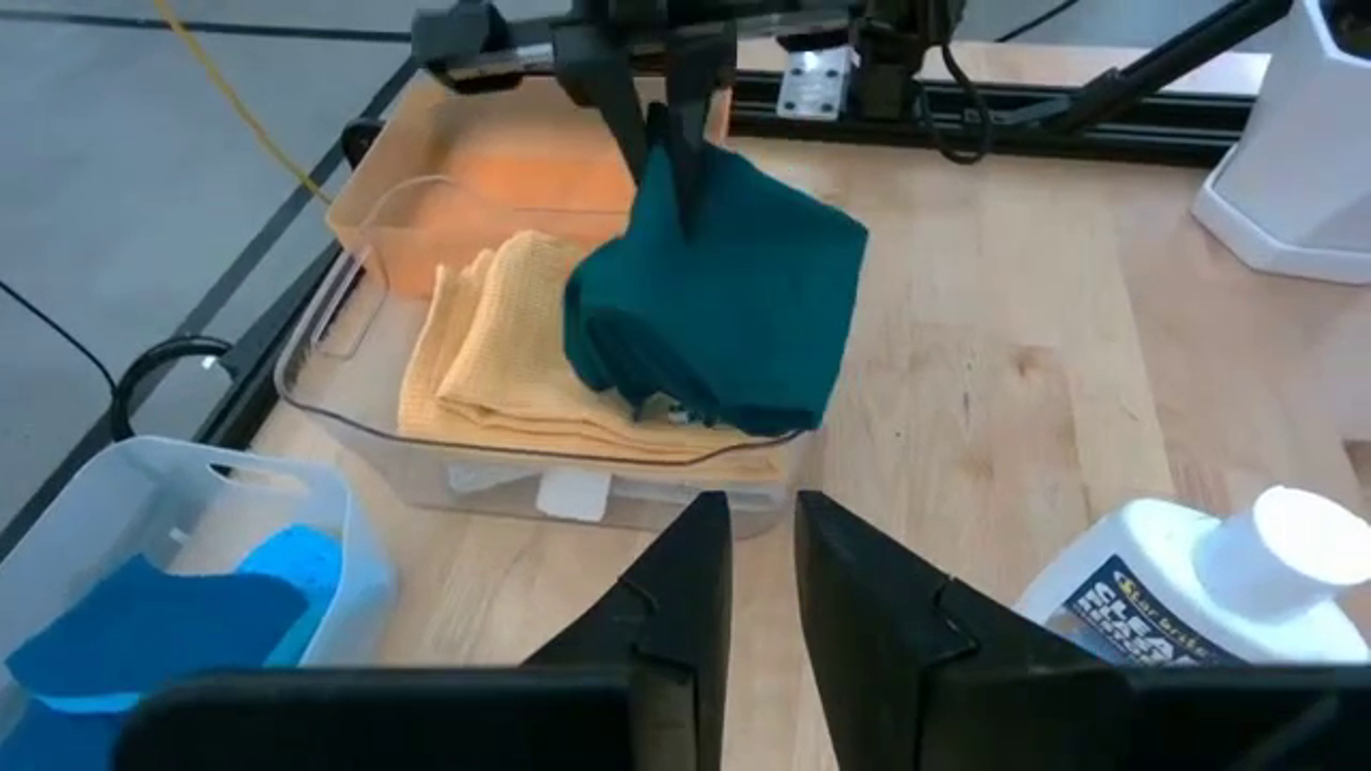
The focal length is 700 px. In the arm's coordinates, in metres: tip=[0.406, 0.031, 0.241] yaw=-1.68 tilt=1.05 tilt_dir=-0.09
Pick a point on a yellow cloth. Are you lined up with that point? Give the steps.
Yellow cloth: at (493, 392)
Spot straight below the gripper: below the image
Offset right in the image ≈ -0.108 m
Offset up in the image ≈ 0.151 m
Image right, in the arm's axes = (cos(yaw), sin(yaw)) = (cos(-1.68), sin(-1.68)) = (-0.109, -0.994)
Image up, in the arm's axes = (-sin(yaw), cos(yaw)) = (0.994, -0.109)
Move = offset right × image right + offset up × image up = -0.108 × (-0.109, -0.994) + 0.151 × (0.994, -0.109) = (0.162, 0.091) m
Goal = tip + move = (0.406, 0.031) + (0.162, 0.091) = (0.568, 0.122) m
Length of the move = √(0.162² + 0.091²) = 0.186 m
Lined up (within 0.02 m)? 0.186 ≥ 0.02, so no
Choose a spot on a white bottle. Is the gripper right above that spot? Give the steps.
White bottle: at (1183, 587)
Spot straight below the gripper: below the image
Offset right in the image ≈ 0.124 m
Offset up in the image ≈ 0.028 m
Image right, in the arm's axes = (cos(yaw), sin(yaw)) = (cos(-1.68), sin(-1.68)) = (-0.109, -0.994)
Image up, in the arm's axes = (-sin(yaw), cos(yaw)) = (0.994, -0.109)
Move = offset right × image right + offset up × image up = 0.124 × (-0.109, -0.994) + 0.028 × (0.994, -0.109) = (0.014, -0.126) m
Goal = tip + move = (0.406, 0.031) + (0.014, -0.126) = (0.420, -0.095) m
Length of the move = √(0.014² + (-0.126)²) = 0.127 m
Lined up (within 0.02 m)? 0.127 ≥ 0.02, so no
